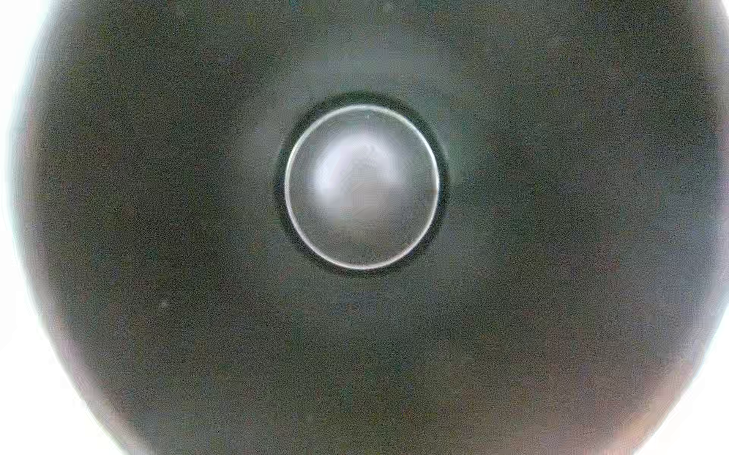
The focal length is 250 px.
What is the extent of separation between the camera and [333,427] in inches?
2.44

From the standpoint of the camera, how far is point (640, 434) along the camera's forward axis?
0.036 m

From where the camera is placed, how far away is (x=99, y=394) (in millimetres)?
37

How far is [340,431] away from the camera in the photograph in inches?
2.72

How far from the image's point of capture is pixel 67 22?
0.037 metres

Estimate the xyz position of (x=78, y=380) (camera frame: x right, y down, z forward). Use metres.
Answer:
(-0.040, 0.022, 0.037)

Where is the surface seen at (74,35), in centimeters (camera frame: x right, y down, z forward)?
(-4.2, -2.6, 3.8)

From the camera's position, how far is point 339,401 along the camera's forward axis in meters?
0.069

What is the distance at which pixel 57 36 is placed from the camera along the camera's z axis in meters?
0.037

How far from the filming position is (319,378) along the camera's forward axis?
0.073m

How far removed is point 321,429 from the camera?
61mm
